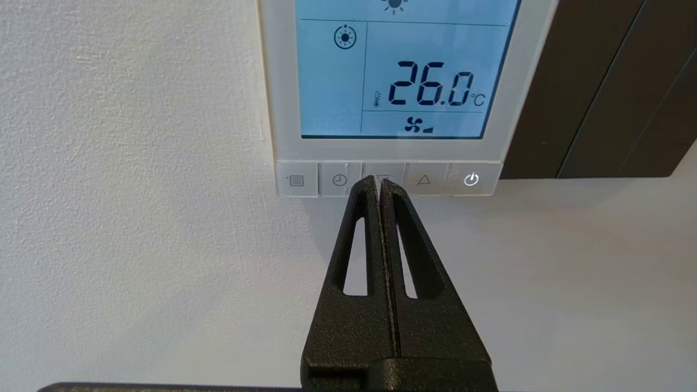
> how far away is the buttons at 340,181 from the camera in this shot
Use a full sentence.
The buttons at 340,181 has a depth from the camera of 4.9 in.
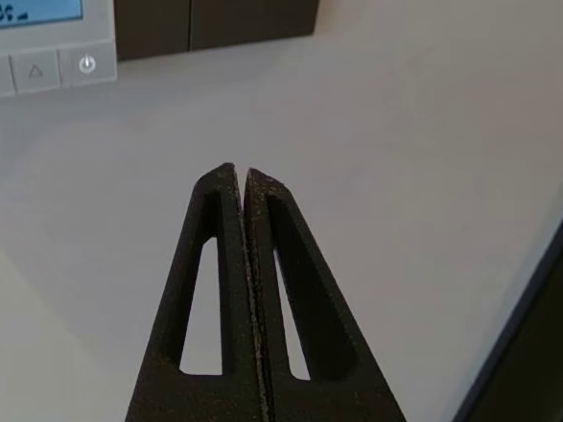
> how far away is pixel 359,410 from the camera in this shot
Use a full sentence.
Pixel 359,410 has a depth from the camera of 3.1 in.
